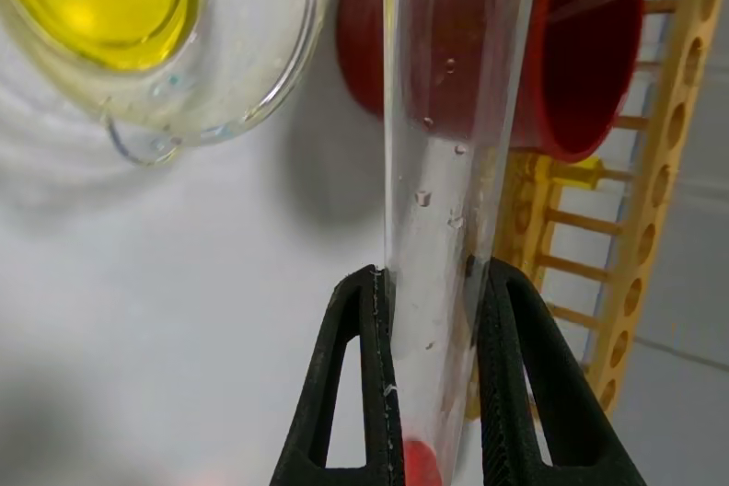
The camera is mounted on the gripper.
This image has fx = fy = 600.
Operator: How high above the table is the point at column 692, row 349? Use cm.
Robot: Measured up from the table, the point at column 692, row 349 is at 9.0 cm.
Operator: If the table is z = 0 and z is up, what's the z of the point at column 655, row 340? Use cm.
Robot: Measured up from the table, the point at column 655, row 340 is at 6.0 cm.
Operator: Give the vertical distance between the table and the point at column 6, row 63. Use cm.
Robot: Relative to the table, the height of the point at column 6, row 63 is 0.0 cm.
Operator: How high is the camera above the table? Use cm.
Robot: The camera is 17.6 cm above the table.
